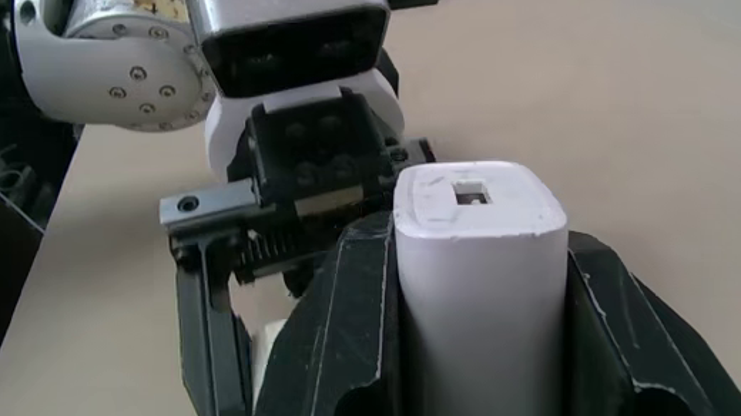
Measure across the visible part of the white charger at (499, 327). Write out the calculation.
Real size ≈ 1.9 cm
Endpoints: (413, 327), (562, 327)
Size in the image = 562 - 413 = 149 px
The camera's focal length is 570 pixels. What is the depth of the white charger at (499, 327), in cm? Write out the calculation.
Distance = focal length * real size / size in the image = 570 * 1.9 / 149 = 7.3 cm
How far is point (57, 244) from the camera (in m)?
0.255
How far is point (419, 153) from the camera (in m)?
0.158
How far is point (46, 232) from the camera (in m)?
0.264
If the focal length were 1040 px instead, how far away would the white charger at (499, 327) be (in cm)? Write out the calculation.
Distance = focal length * real size / size in the image = 1040 * 1.9 / 149 = 13.3 cm
